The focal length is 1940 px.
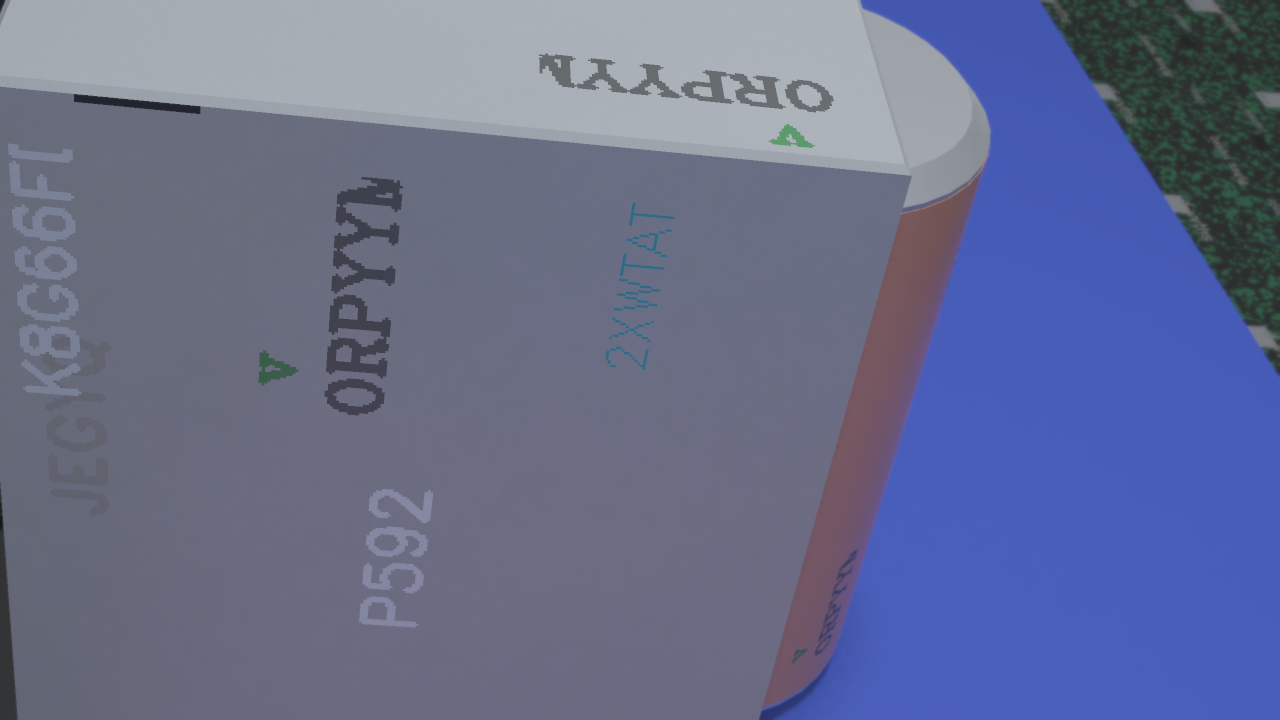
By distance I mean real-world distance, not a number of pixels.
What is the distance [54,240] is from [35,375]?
1.9 cm

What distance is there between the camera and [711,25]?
0.715 ft

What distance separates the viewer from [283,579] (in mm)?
232

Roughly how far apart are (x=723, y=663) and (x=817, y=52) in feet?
0.259

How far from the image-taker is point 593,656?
0.244 metres

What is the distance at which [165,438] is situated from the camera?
0.218m

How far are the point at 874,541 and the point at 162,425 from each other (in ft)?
0.724

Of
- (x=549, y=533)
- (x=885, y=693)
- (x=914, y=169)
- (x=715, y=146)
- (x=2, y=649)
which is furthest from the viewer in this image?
(x=885, y=693)

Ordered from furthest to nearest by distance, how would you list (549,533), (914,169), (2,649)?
1. (2,649)
2. (914,169)
3. (549,533)

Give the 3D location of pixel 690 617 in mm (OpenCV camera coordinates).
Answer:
(6, 32, 240)

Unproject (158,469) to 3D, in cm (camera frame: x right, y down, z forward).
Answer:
(-5.5, 1.2, 22.0)

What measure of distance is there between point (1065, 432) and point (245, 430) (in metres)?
0.271

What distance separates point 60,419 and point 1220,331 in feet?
1.138

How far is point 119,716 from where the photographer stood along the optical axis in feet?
0.807

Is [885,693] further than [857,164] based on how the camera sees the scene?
Yes

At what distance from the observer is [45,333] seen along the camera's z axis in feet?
0.681

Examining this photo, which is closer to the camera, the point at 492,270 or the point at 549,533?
the point at 492,270

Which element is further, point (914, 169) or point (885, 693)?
point (885, 693)

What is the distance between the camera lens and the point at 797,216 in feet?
0.667

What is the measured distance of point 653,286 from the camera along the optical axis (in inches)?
8.19

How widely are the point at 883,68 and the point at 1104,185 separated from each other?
0.239 meters

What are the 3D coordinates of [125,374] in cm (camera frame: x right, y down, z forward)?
(-5.6, 0.2, 21.2)

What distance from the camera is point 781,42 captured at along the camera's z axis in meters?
0.217
